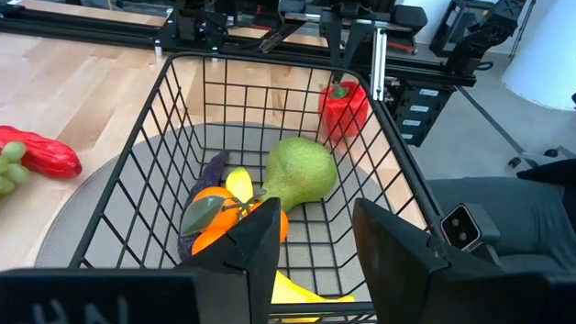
Work out how far the spot at pixel (435, 21) is from the camera's viewpoint. -> 283 cm
Less than 3 cm between the lens and the spot at pixel (437, 239)? -> no
The spot at pixel (382, 92) nearer to the lens than the spot at pixel (483, 148)? -> yes
Checking: how far is the spot at pixel (221, 50) from my camera right now? -> 60 cm
